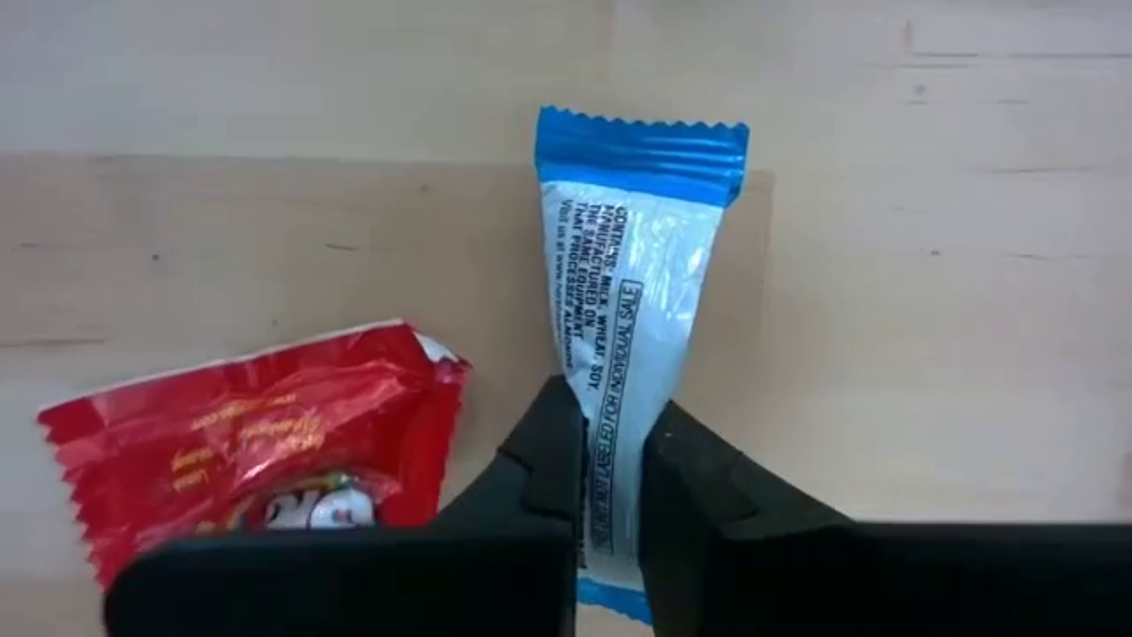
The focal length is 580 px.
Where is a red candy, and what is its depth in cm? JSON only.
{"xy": [248, 462], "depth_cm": 10.0}
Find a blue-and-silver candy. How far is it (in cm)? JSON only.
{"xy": [628, 292], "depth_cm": 8.7}
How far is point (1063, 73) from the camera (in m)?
0.108
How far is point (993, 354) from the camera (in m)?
0.121
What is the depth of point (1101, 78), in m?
0.109
